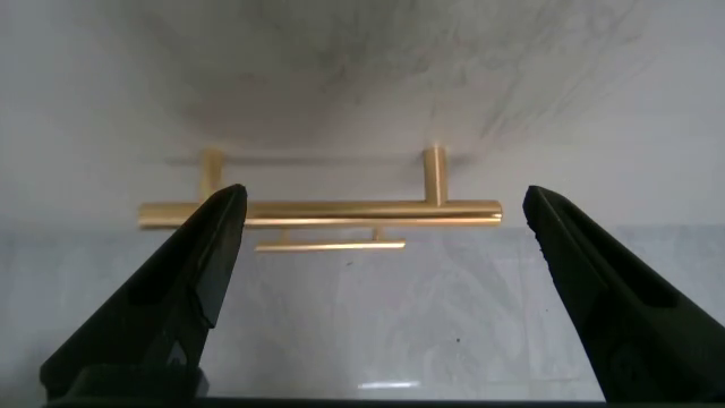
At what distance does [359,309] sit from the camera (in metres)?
0.548

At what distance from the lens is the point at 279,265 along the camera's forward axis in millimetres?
549

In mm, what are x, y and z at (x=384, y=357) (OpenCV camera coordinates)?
(36, 230, 549)

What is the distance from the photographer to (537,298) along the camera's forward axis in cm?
55.9

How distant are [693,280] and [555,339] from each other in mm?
240

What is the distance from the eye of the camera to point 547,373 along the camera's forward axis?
0.560 meters

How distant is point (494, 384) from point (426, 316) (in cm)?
15.0

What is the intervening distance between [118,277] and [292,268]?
254mm

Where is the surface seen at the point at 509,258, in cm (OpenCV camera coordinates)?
(22.6, 8.5, 56.2)

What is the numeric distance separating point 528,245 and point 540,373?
196 millimetres

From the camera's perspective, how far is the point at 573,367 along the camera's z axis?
0.562 meters

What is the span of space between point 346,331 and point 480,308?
20.5cm

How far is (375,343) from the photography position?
548 millimetres

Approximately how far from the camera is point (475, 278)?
1.829 ft

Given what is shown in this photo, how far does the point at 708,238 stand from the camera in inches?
22.92

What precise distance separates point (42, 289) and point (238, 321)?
0.947 feet

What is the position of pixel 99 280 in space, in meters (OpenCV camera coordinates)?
(-0.383, 0.114, 0.538)

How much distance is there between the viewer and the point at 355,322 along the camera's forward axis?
54.7 centimetres
